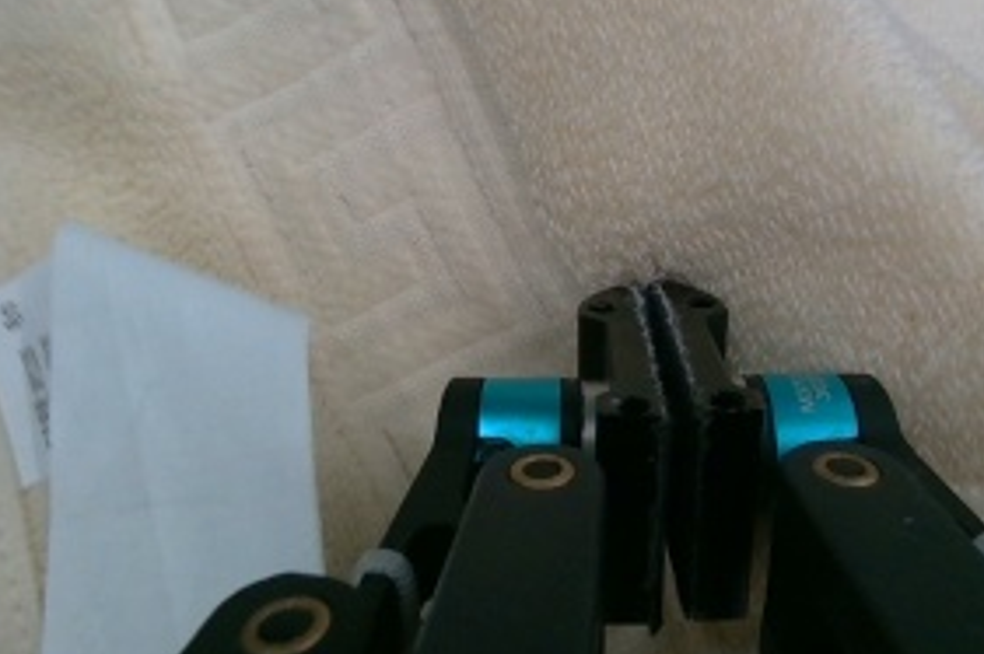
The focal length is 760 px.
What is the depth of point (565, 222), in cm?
12.3
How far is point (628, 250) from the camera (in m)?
0.120
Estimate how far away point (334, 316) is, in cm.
11.8
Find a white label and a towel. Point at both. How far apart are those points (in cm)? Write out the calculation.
White label: at (159, 480), depth ~ 9.5 cm
Towel: at (877, 127), depth ~ 11.1 cm
Offset in the image plane ~ 10.8 cm
Depth offset = 11.1 - 9.5 = 1.6 cm
Distance = sqrt(offset in the image plane**2 + depth offset**2) = sqrt(10.8**2 + 1.6**2) = 10.9 cm
